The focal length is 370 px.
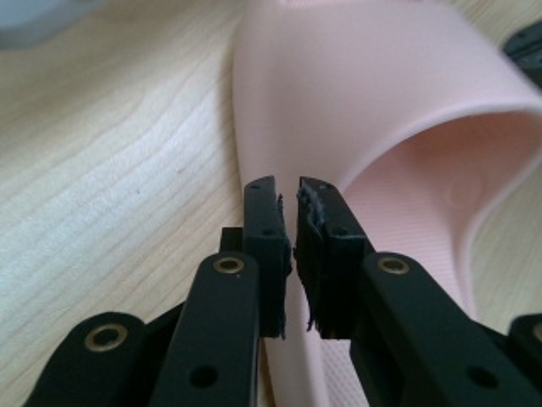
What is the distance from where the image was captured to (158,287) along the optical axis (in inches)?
5.42

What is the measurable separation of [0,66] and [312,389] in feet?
0.53

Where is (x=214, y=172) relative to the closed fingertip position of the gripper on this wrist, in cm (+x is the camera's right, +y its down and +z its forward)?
(-2.8, -1.6, 4.7)

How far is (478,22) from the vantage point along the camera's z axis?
0.27m

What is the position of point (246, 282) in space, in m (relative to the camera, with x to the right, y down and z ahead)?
(-0.005, 0.014, 0.066)

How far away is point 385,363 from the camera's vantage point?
0.214 ft

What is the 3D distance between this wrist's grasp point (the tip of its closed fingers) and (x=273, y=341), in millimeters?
43

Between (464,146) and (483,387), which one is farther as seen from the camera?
(464,146)

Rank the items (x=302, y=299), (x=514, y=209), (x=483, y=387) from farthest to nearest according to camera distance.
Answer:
(x=514, y=209) > (x=302, y=299) > (x=483, y=387)

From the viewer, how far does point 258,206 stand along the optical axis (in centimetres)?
8.8

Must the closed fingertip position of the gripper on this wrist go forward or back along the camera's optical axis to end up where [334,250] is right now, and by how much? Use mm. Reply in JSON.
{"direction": "back", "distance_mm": 37}

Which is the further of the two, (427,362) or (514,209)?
(514,209)

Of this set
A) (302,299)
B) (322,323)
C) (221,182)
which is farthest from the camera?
(221,182)

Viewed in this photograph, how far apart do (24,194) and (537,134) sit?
16.8 centimetres

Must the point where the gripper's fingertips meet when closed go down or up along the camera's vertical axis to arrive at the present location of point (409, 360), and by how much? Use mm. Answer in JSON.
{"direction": "down", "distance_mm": 21}

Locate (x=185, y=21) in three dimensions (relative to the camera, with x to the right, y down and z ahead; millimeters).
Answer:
(-41, -88, 174)

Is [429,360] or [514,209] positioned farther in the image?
[514,209]

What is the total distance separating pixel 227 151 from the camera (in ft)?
0.54

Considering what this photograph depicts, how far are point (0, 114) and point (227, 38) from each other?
0.11 meters

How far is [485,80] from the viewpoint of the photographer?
0.10 metres

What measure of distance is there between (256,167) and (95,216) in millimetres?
64

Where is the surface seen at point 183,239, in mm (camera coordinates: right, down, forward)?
(-35, 15, 146)

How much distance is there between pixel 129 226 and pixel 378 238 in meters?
0.11

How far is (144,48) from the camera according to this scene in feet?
0.53

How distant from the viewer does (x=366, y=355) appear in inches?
2.73

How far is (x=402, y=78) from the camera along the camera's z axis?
100mm
